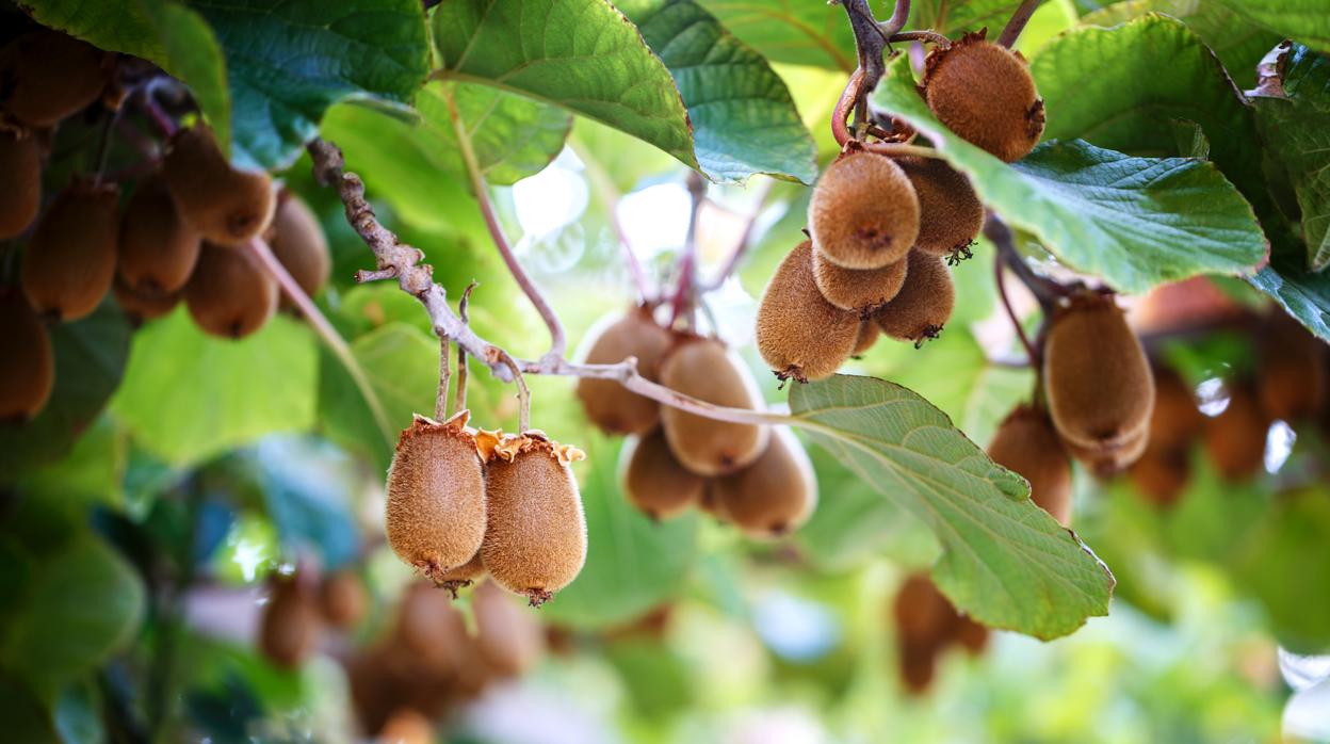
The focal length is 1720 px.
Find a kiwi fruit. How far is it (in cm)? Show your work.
Location: (534, 517)
Opposite edges: (530, 432), (537, 605)
Apparent size = √((537 - 530)² + (605 - 432)²) = 173 px
Real size ≈ 6.4 cm
Depth = focal length × real size / apparent size = 1720 × 6.4 / 173 = 63.6 cm
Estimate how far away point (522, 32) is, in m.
0.686
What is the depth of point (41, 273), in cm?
72.5
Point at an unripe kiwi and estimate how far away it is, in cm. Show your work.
Location: (436, 497)
Opposite edges: (434, 582), (439, 423)
Apparent size = √((439 - 434)² + (582 - 423)²) = 159 px
Real size ≈ 5.7 cm
Depth = focal length × real size / apparent size = 1720 × 5.7 / 159 = 61.7 cm
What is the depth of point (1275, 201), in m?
0.695
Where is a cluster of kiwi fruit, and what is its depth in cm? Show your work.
Location: (692, 439)
Opposite edges: (594, 330), (795, 528)
Apparent size = √((795 - 594)² + (528 - 330)²) = 282 px
Real size ≈ 13.6 cm
Depth = focal length × real size / apparent size = 1720 × 13.6 / 282 = 83.0 cm
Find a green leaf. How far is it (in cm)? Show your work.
Location: (1100, 201)
Opposite edges: (874, 100), (1256, 260)
Apparent size = √((1256 - 874)² + (260 - 100)²) = 414 px
Real size ≈ 14.6 cm
Depth = focal length × real size / apparent size = 1720 × 14.6 / 414 = 60.7 cm
